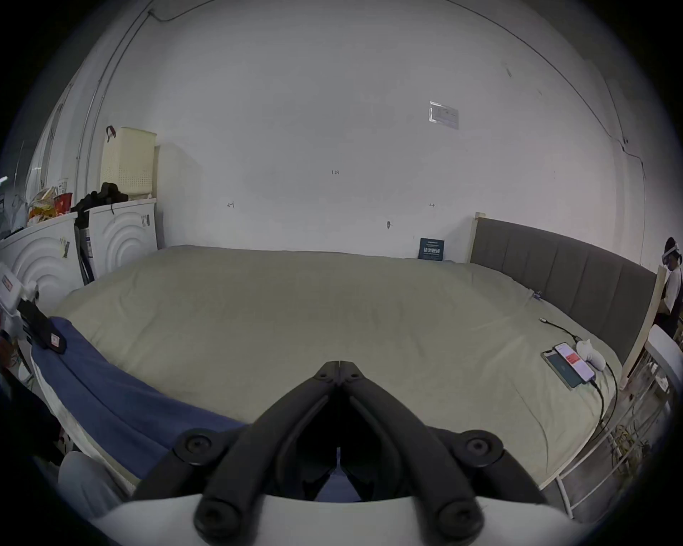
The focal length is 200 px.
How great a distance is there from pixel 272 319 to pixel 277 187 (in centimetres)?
90.6

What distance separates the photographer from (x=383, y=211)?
1151mm

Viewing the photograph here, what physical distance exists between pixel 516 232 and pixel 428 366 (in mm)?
902

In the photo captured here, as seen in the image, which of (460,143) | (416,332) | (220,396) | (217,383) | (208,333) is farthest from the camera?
(460,143)

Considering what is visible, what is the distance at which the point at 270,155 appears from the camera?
40.29 inches

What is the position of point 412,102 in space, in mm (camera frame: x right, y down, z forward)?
(441, -1063, 922)

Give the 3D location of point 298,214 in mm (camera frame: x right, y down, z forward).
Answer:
(-250, -342, 1141)

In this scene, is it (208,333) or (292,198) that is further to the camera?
(292,198)

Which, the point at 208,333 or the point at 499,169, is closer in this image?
the point at 208,333

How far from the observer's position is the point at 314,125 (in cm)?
97.4

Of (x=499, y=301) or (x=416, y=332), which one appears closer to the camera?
(x=416, y=332)

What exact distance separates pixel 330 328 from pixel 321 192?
893 mm

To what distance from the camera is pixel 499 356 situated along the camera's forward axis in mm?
345

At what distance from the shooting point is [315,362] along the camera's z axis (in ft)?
1.119

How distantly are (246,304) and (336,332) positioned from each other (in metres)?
0.256

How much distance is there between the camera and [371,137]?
1006 mm

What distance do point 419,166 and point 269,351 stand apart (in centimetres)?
122.5

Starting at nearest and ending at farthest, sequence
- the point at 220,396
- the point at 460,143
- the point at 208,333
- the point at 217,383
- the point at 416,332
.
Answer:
the point at 220,396 < the point at 217,383 < the point at 208,333 < the point at 416,332 < the point at 460,143

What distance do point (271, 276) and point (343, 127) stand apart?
0.935 m

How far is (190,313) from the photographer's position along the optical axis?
0.418 metres

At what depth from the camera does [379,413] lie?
61 millimetres

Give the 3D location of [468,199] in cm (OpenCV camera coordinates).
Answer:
(83.9, -49.0, 112.3)

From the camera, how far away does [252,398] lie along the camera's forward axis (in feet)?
0.815
